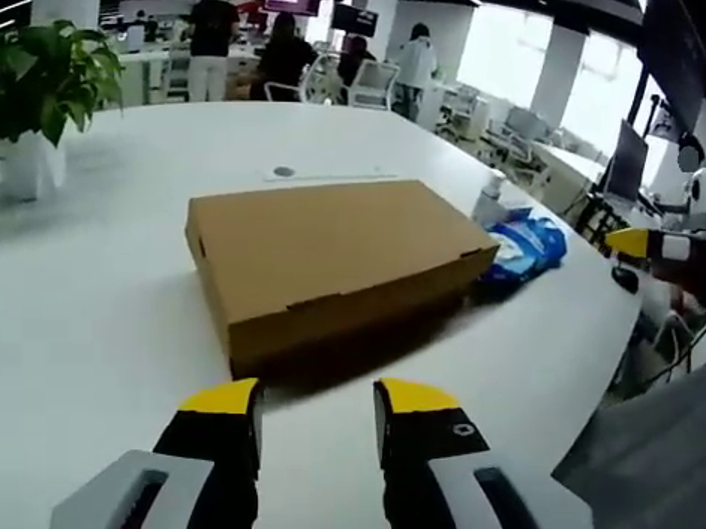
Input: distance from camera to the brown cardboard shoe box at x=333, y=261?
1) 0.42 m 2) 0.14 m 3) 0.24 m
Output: 3) 0.24 m
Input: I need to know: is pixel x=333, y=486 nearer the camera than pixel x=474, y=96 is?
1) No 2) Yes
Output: 2) Yes
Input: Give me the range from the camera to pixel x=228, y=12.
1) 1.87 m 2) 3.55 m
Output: 1) 1.87 m
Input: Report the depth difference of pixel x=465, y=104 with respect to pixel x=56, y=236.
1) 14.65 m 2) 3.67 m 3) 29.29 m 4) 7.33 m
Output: 2) 3.67 m
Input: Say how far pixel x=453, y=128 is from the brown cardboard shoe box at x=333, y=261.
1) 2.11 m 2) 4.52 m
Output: 2) 4.52 m
